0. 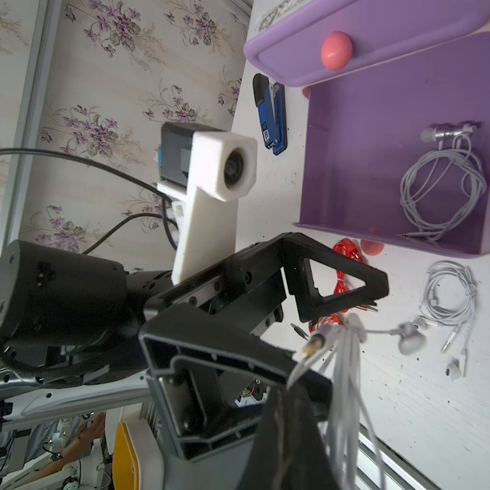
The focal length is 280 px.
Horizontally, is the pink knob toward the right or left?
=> Right
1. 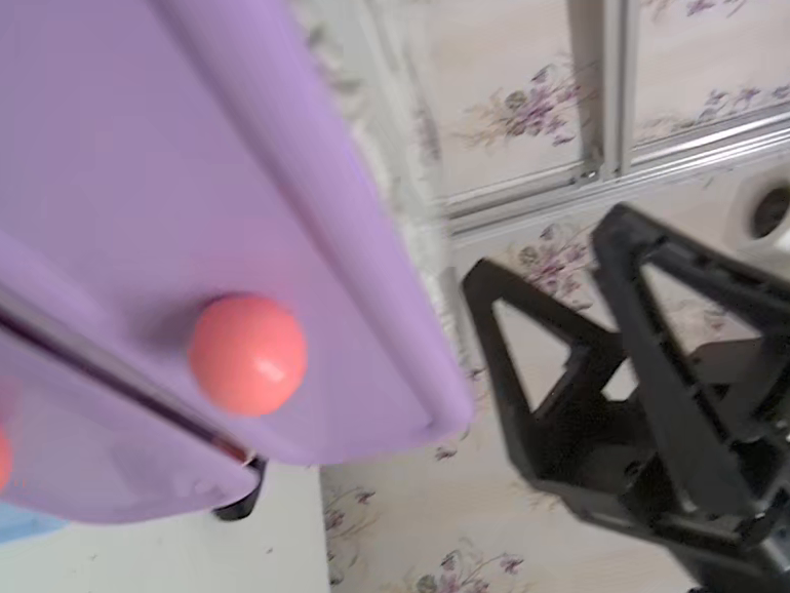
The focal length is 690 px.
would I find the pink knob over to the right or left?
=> Left
